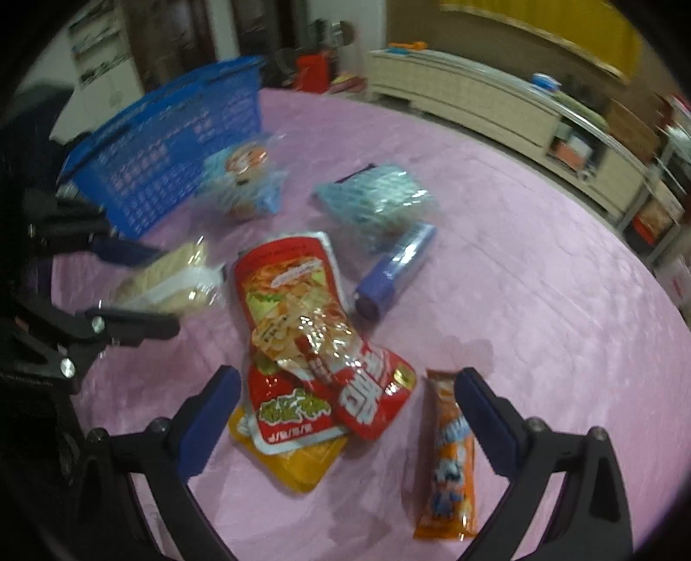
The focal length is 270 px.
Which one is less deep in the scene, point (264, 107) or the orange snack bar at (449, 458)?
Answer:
the orange snack bar at (449, 458)
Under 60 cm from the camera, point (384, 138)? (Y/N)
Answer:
Y
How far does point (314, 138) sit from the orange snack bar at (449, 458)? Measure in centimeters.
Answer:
about 36.7 cm
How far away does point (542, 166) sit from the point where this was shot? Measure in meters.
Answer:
about 0.998 m
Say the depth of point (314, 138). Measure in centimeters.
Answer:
about 30.9 cm
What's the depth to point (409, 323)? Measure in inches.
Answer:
about 6.8 in
